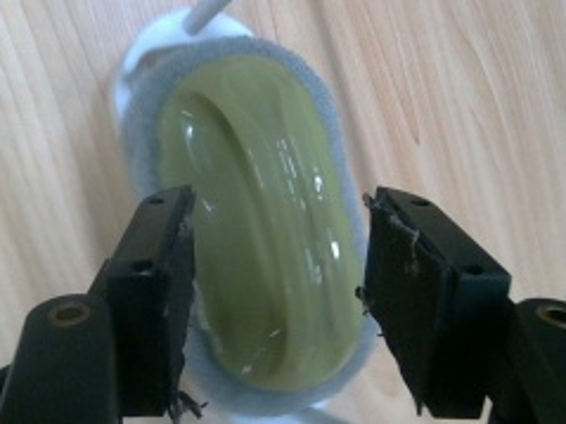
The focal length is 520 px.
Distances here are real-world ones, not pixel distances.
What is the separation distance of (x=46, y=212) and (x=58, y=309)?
127 millimetres

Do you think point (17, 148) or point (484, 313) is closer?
point (484, 313)

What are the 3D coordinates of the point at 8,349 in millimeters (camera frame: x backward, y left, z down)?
(-174, 98, 49)

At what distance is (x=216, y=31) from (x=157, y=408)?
0.586 ft

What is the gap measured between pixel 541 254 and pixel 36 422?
33.3 cm

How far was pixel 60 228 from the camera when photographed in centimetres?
18.5

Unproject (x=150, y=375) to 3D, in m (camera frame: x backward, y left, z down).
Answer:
(-0.077, 0.020, 0.025)

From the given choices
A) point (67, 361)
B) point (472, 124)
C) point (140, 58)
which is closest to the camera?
point (67, 361)

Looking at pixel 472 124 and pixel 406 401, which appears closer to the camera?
pixel 406 401

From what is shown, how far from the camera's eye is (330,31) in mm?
256

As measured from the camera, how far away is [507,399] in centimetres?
7.4

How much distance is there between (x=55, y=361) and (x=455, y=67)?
28.8 cm

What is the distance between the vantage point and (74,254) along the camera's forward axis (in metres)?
0.188

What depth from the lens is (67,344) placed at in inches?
2.49

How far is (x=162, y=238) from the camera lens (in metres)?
0.083

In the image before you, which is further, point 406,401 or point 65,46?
point 406,401

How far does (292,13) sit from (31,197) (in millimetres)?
147

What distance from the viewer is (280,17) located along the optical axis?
9.53 inches

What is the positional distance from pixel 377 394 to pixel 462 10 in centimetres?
21.8

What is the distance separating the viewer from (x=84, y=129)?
191mm

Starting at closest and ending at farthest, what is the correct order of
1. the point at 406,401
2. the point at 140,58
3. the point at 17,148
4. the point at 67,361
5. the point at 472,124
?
the point at 67,361, the point at 17,148, the point at 140,58, the point at 406,401, the point at 472,124

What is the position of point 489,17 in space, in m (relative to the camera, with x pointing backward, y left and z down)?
(-0.317, -0.121, -0.115)

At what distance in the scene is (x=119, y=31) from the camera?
0.655 feet
